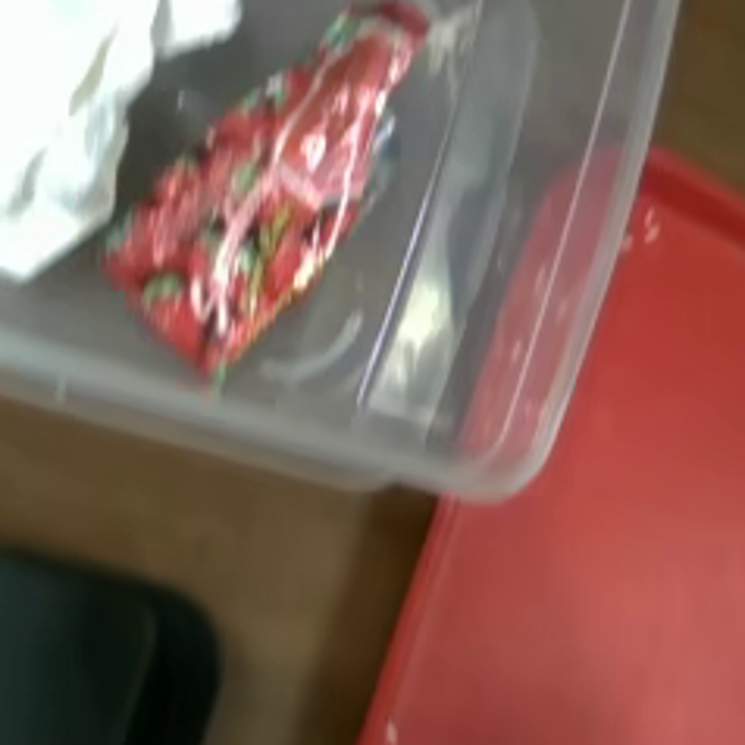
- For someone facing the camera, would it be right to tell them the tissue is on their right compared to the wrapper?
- yes
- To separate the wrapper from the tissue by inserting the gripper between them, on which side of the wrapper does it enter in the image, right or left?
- left
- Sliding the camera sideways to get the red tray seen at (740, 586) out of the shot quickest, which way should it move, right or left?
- left
